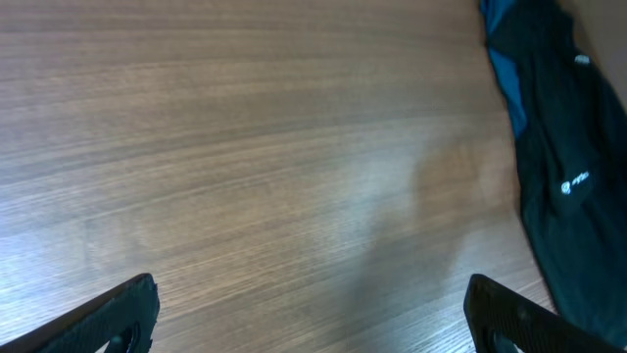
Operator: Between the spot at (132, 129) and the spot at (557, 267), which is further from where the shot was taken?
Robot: the spot at (557, 267)
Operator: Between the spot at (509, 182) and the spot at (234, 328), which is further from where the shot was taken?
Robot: the spot at (509, 182)
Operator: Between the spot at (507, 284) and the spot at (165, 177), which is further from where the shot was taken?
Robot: the spot at (507, 284)
